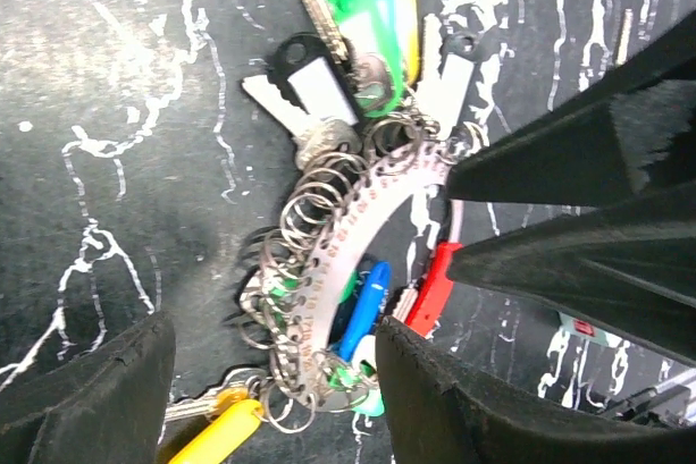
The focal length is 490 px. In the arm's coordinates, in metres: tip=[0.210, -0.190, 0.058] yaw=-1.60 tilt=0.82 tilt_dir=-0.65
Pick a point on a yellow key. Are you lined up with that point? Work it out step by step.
Yellow key: at (203, 454)
Spot straight below the gripper: (211, 289)
Gap right in the picture ≈ -0.008 m
Gap up in the picture ≈ -0.063 m
Picture right, in the arm's axes = (cos(yaw), sin(yaw)) = (cos(-1.60), sin(-1.60)) = (-0.029, -1.000)
Picture up, in the arm's axes = (-sin(yaw), cos(yaw)) = (1.000, -0.029)
Move = gap right × picture right + gap up × picture up = -0.008 × (-0.029, -1.000) + (-0.063) × (1.000, -0.029) = (-0.063, 0.010) m
Goal = tip + move = (0.210, -0.190) + (-0.063, 0.010) = (0.147, -0.180) m
Distance to move = √((-0.063)² + 0.010²) = 0.064 m
Lined up (within 0.02 m)? 0.064 ≥ 0.02, so no
